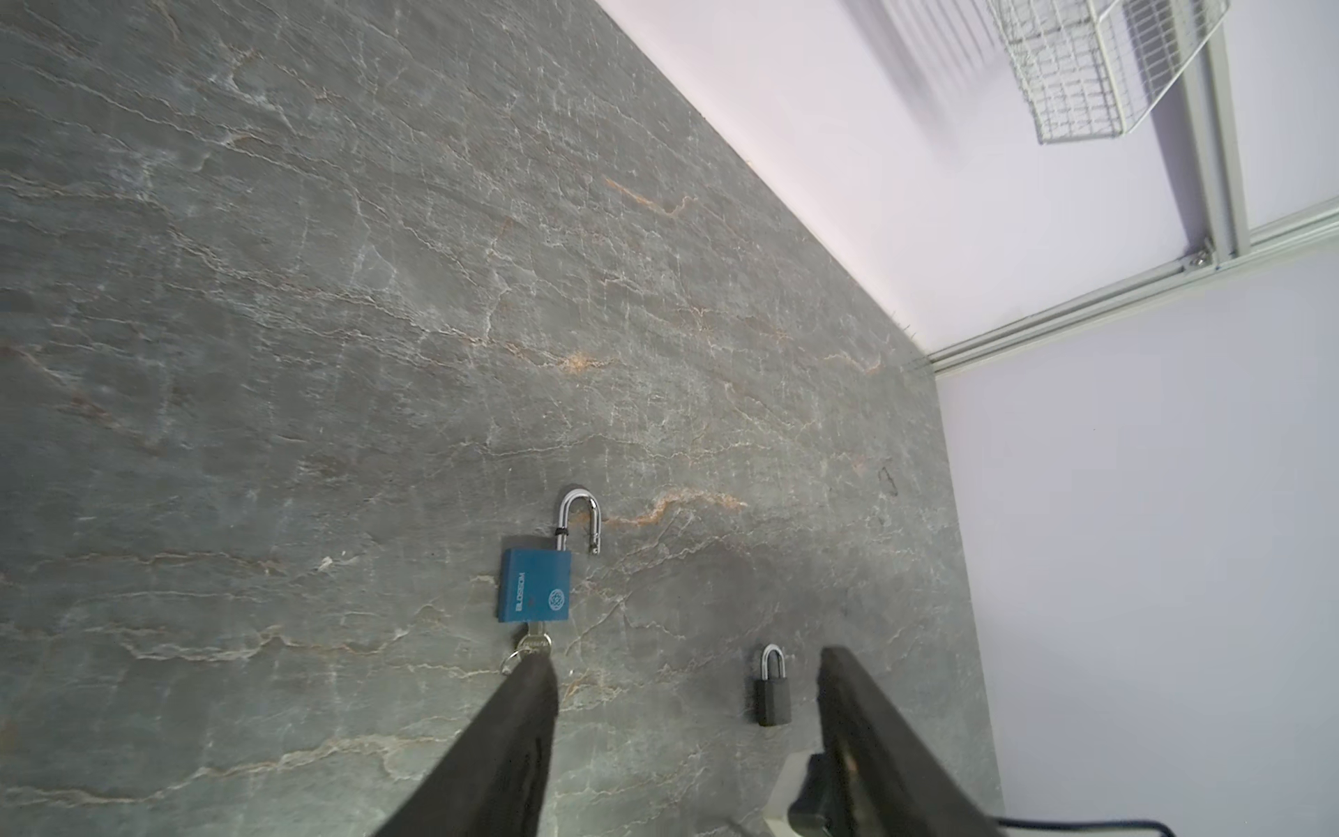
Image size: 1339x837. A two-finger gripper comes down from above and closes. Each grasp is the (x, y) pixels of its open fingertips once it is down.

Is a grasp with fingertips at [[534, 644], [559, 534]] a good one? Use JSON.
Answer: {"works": true}

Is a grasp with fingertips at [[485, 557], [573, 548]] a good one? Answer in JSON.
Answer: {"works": true}

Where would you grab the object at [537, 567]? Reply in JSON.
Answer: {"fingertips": [[478, 584], [578, 585]]}

